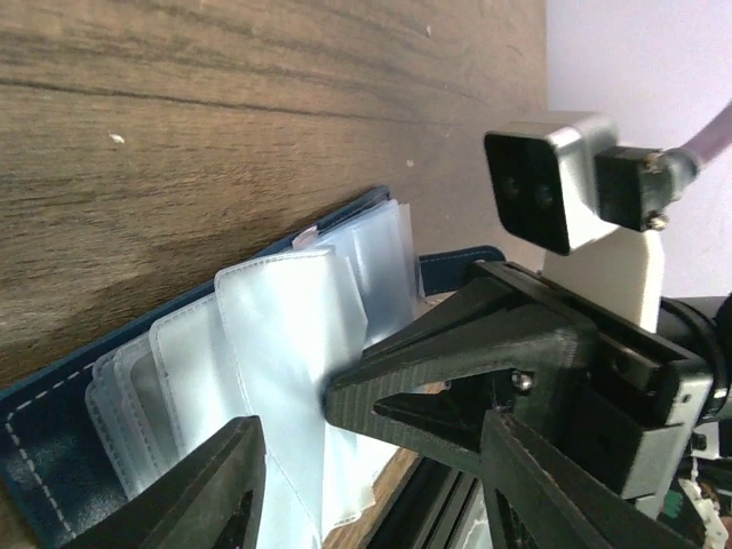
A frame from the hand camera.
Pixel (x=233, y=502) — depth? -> It's about 3.0in away.
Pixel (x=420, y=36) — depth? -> It's about 9.1in away.
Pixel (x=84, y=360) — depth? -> It's about 3.5in away.
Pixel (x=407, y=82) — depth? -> It's about 8.6in away.
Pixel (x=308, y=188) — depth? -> It's about 6.0in away.
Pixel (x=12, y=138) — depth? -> It's about 3.1in away.
